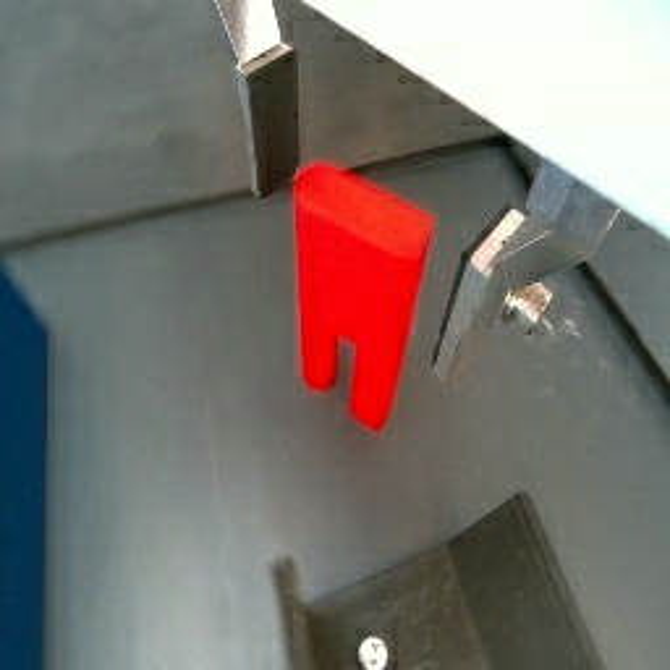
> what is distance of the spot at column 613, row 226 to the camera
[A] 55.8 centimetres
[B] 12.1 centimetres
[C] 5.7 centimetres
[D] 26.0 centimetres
D
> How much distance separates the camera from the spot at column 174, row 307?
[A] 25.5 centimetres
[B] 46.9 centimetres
A
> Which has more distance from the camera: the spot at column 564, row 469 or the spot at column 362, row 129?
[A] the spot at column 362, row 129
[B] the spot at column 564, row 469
A
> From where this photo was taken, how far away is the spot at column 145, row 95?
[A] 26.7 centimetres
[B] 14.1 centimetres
A
